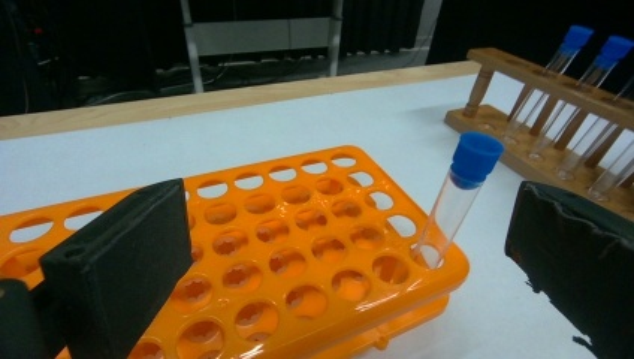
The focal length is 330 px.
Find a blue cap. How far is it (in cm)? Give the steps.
Position in the image: (480, 148)
Edge pixels: (464, 188), (485, 135)
Size in pixels = √((485 - 464)² + (188 - 135)²) = 57 px
True size ≈ 2.2 cm
Distance from the camera = focal length · true size / size in pixels = 330 · 2.2 / 57 = 12.7 cm
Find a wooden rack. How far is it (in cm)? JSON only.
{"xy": [479, 117], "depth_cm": 36.9}
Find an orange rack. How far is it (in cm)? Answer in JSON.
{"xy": [304, 284], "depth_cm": 14.9}
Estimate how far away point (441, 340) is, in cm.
18.2
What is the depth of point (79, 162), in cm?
28.2
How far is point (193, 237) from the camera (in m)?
0.167
